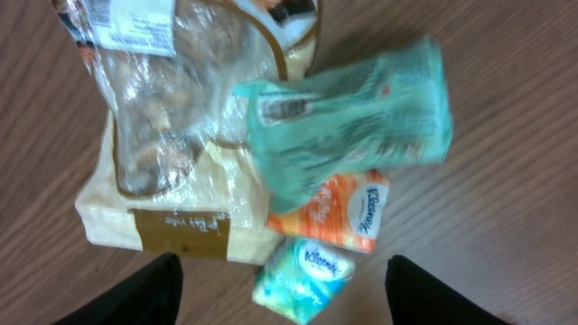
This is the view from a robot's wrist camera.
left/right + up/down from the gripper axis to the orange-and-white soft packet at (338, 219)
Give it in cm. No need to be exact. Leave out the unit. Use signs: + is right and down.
(3, 4)
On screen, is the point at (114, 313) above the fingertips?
no
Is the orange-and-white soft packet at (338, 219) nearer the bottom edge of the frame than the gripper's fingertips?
no
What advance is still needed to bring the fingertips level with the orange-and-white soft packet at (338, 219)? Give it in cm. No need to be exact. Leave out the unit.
8
